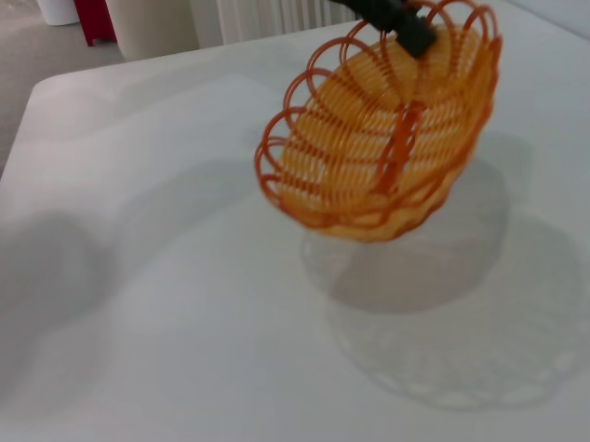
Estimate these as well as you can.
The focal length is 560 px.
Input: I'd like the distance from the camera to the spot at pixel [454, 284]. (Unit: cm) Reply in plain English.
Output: That's 33.0 centimetres.
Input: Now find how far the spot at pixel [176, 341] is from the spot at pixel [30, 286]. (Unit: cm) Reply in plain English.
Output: Best guess: 12.1 centimetres.
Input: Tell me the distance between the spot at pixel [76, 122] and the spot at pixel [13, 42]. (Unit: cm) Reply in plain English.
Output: Approximately 298.7 centimetres.
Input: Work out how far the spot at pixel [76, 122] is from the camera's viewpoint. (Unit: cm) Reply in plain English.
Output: Maybe 57.2 centimetres.
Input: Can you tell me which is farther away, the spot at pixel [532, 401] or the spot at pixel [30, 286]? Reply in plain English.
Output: The spot at pixel [30, 286] is further away.
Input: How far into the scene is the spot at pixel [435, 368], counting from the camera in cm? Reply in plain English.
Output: 28.4 centimetres, roughly.
